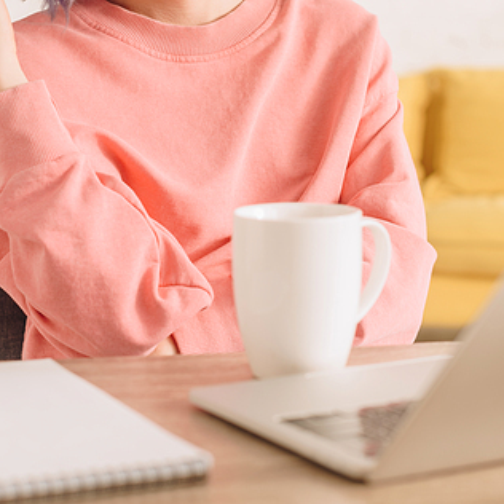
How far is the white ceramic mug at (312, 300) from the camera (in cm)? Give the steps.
Edges: (303, 202), (303, 373)
True size ≈ 9.1 cm
Apparent size = 373 - 202 = 171 px
Focal length ≈ 1130 px
Distance = focal length · true size / apparent size = 1130 · 9.1 / 171 = 60.1 cm
